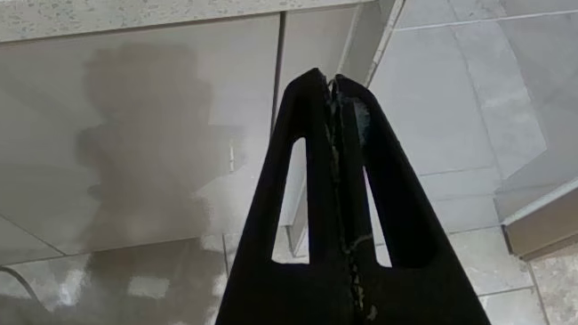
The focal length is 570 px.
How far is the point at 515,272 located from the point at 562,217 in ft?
0.692

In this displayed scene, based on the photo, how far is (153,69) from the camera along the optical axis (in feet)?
1.265

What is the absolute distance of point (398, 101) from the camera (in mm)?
429

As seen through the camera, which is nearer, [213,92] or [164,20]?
[164,20]

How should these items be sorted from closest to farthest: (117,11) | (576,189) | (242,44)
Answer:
(117,11) < (242,44) < (576,189)

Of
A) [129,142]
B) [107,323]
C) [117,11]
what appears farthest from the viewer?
[107,323]

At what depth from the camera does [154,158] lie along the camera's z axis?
22.72 inches

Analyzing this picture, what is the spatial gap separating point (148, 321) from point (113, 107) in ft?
2.077

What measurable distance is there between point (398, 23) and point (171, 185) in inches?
16.84

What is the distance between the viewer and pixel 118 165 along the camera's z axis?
1.919 ft

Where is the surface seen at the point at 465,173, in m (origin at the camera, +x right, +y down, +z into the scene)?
(0.196, 0.011, 0.639)

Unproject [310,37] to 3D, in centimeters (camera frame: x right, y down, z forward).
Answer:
(1.4, -8.3, 37.1)

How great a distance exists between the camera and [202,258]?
99.5 centimetres

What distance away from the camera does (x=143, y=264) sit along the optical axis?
39.06 inches

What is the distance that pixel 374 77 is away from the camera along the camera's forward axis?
0.377 m

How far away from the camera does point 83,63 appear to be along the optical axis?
1.203 ft

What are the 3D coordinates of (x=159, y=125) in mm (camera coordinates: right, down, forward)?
(-113, -33, 491)

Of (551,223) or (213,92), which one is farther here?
(551,223)

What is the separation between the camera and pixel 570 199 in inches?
30.48

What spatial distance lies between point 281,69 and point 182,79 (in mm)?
73

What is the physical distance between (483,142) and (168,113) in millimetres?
300

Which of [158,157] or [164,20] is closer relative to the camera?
[164,20]

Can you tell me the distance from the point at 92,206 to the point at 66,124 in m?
0.282
